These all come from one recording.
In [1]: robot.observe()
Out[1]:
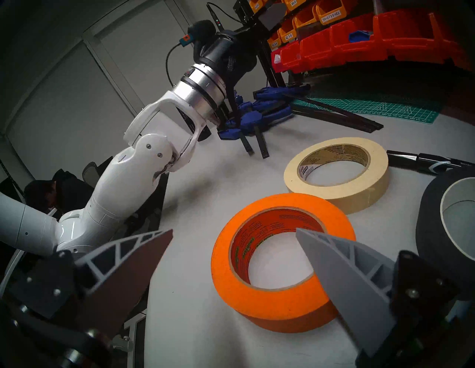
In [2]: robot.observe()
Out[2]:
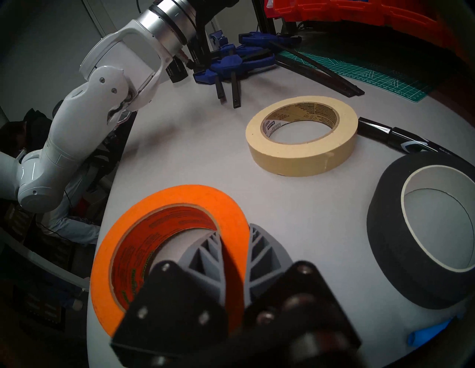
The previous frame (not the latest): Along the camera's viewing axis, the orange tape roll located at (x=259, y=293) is 11.4 cm out.
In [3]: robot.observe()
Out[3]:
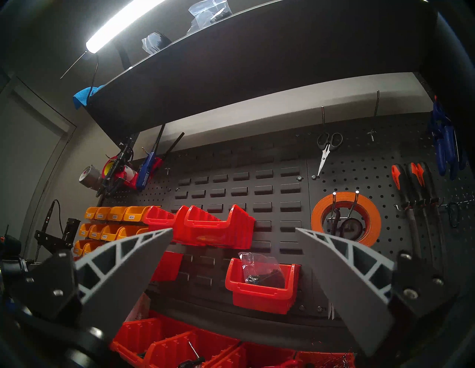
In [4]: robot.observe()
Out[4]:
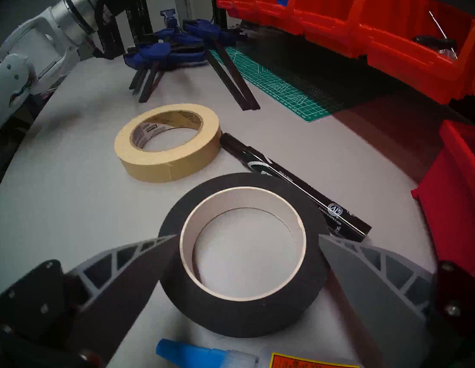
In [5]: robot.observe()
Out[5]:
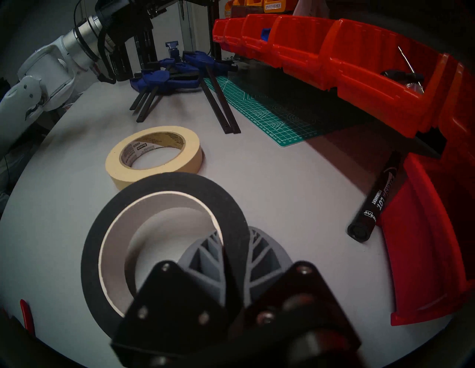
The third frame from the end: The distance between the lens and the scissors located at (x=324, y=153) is 42.4 cm.
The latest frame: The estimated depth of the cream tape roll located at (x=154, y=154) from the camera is 24.6 cm.
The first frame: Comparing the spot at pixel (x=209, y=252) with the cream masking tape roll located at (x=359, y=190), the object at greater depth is the spot at pixel (x=209, y=252).
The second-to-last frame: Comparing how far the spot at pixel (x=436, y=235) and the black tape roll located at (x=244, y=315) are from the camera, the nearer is the black tape roll located at (x=244, y=315).
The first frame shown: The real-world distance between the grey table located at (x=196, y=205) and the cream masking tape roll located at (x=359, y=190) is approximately 25.7 cm.
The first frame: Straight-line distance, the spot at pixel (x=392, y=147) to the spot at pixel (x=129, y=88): 240.3 cm.
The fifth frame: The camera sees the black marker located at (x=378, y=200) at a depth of 15.9 cm.
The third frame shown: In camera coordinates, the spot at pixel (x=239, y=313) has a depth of 38.6 cm.
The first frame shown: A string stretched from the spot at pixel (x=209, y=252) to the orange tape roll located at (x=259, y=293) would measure 11.6 cm.
